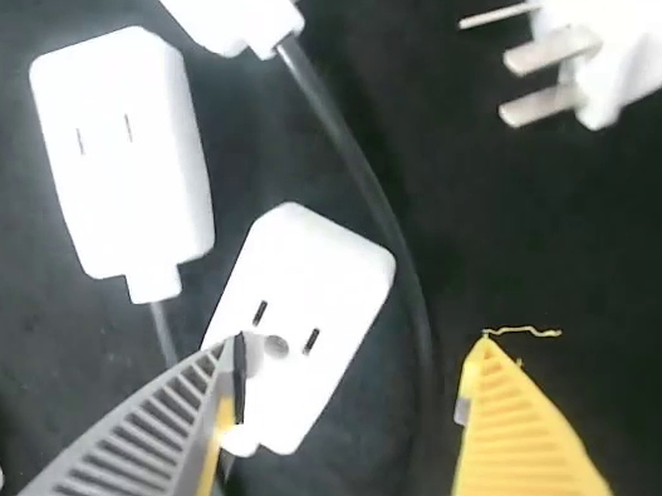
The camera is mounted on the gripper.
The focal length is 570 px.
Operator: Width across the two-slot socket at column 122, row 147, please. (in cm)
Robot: 3.6cm.
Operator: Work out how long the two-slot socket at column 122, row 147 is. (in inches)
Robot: 2.5in.
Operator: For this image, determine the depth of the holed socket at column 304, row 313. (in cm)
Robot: 12.8cm.
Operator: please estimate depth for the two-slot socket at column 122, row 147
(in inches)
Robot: 5.2in.
